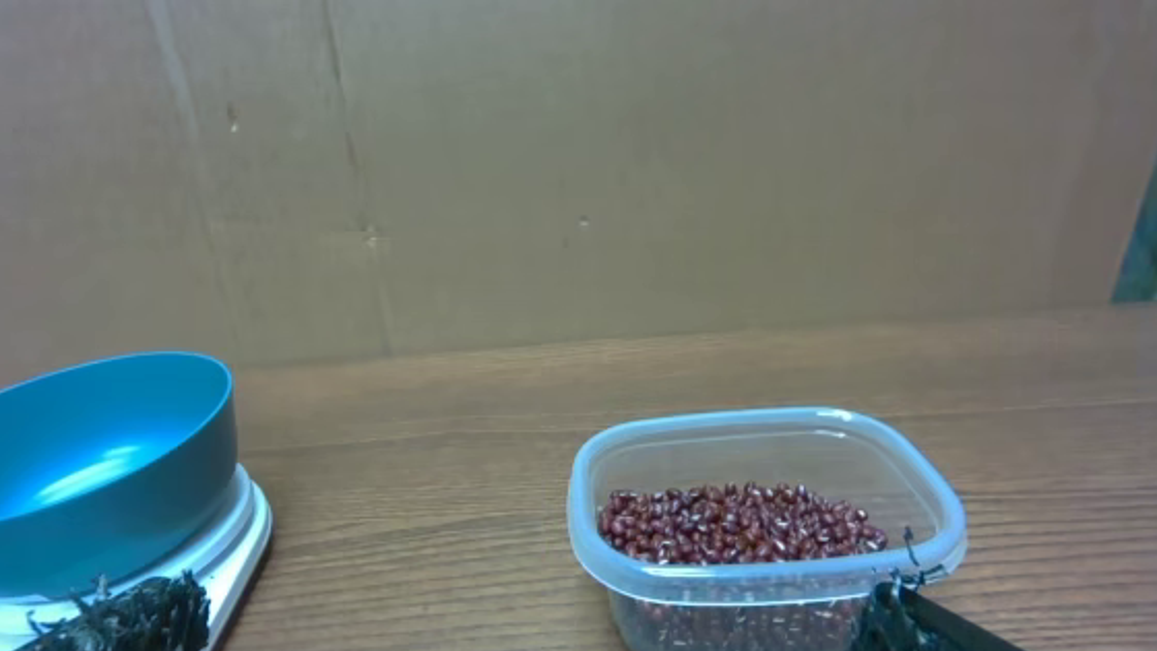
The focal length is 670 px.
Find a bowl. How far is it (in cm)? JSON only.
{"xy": [744, 616], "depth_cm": 26.4}
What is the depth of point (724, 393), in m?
0.517
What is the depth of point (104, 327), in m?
0.651
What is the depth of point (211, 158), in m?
0.578
